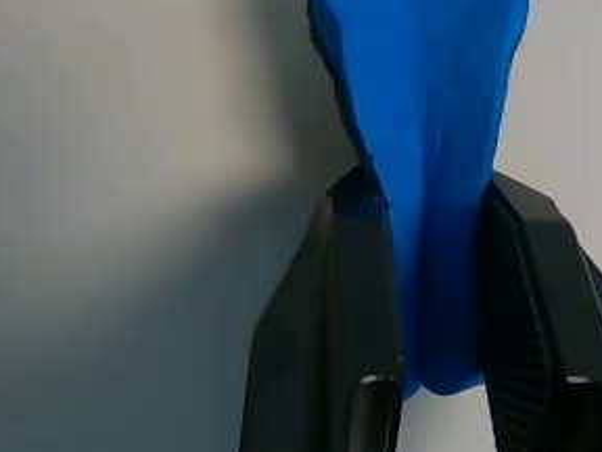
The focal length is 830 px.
viewer distance to point (331, 235) (millimeters): 110
viewer distance to point (475, 111) (millimeters): 125
viewer distance to the small bright blue bone-shaped eraser near (421, 95) (millimeters): 126
viewer distance to point (421, 128) (millimeters): 125
viewer distance to point (584, 294) (millimeters): 101
viewer distance to point (473, 373) (millimeters): 133
